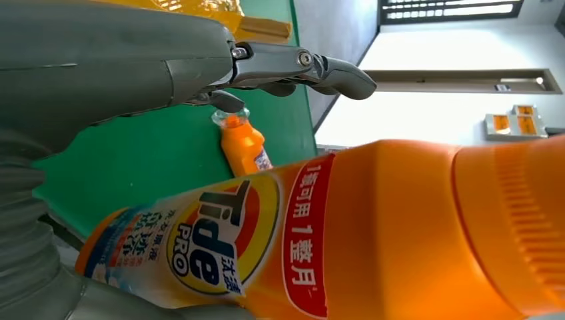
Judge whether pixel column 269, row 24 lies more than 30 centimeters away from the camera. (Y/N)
Y.
